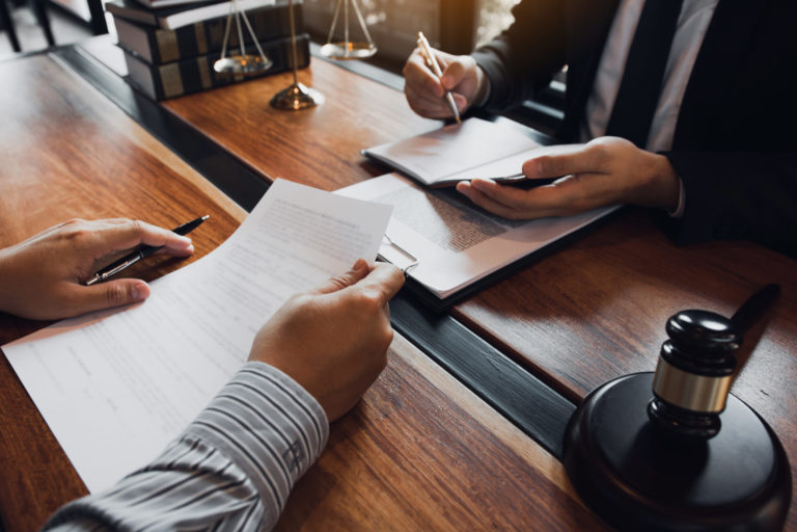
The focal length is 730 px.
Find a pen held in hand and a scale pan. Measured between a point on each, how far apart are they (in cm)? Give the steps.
Pen held in hand: pixel (140, 254), depth: about 66.1 cm
Scale pan: pixel (242, 64), depth: about 100.2 cm
Gap in the image plane: about 26.4 cm
Depth gap = 100.2 - 66.1 = 34.1 cm
Total distance = sqrt(gap in the image plane^2 + depth gap^2) = sqrt(26.4^2 + 34.1^2) = 43.1 cm
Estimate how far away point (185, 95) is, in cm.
105.4
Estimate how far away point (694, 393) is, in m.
0.455
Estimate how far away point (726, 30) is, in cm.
75.7
